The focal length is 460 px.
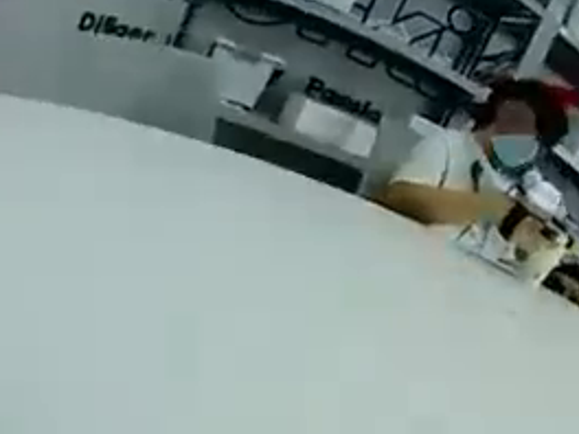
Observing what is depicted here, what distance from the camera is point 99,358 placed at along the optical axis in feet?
0.794

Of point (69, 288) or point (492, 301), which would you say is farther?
point (492, 301)

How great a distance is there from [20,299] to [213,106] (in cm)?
129.3

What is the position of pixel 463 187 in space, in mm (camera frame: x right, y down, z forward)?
(482, -103, 1230)

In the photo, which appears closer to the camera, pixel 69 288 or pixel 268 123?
pixel 69 288

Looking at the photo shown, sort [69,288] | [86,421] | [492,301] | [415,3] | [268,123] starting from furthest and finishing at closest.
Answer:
[415,3] > [268,123] > [492,301] > [69,288] > [86,421]

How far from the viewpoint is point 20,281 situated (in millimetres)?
280

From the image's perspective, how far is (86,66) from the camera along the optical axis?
225.5cm

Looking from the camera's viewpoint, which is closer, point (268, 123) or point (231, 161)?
point (231, 161)

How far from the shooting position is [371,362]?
35.6 centimetres

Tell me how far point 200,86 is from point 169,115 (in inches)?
5.83

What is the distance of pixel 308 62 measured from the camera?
245.5 centimetres

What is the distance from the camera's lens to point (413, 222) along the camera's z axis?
38.77 inches

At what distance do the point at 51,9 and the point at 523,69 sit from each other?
7.719 ft

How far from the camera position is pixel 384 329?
1.388 feet

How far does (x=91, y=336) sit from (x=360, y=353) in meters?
0.215

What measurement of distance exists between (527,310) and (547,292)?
331mm

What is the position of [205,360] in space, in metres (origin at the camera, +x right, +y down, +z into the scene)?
(-0.054, 0.090, 0.278)

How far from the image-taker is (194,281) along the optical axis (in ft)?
1.210

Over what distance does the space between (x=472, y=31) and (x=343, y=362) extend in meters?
2.724

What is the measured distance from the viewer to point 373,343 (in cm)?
38.9

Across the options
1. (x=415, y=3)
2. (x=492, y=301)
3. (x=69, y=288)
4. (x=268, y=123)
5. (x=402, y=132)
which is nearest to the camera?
(x=69, y=288)

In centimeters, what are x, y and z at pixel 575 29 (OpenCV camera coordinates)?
(146.6, -110.9, 196.2)
